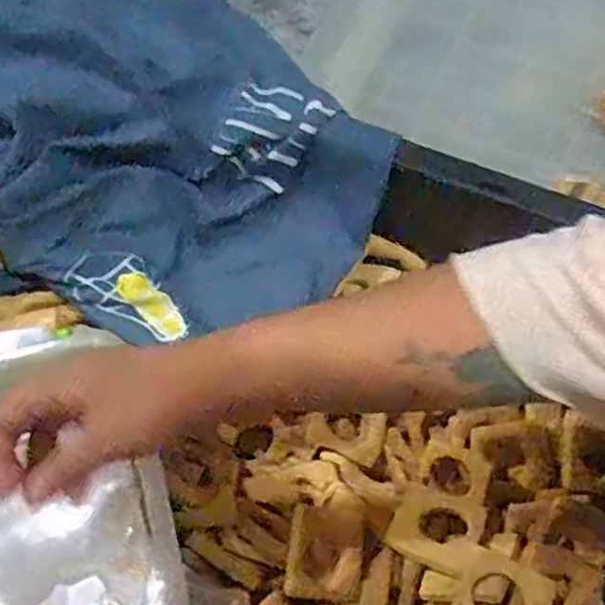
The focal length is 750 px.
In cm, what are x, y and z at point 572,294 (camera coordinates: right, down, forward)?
(11.3, -0.4, 31.7)

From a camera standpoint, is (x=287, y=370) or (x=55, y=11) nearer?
(x=287, y=370)

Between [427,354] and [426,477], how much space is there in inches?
10.81

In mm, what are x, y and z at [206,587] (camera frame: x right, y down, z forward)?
(-64, 188, 496)

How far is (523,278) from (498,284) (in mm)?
11

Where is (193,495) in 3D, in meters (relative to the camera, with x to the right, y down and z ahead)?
(-0.076, 0.134, 0.524)

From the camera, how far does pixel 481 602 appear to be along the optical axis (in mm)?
502

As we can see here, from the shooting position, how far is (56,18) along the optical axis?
0.54 meters

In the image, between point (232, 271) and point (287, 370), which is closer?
point (287, 370)

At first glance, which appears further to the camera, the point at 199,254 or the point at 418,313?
the point at 199,254

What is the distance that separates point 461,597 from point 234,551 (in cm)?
15.6

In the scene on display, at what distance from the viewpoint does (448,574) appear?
1.679ft

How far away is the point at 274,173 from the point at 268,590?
0.975 ft

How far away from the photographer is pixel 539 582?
0.50 metres

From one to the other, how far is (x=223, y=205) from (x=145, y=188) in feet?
0.20

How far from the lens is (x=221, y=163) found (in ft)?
1.86

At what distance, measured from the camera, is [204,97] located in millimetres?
558

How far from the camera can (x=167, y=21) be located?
56.7 centimetres

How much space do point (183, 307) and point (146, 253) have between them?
4.9cm

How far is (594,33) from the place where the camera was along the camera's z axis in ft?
3.81

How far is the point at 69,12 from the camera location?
1.794 feet
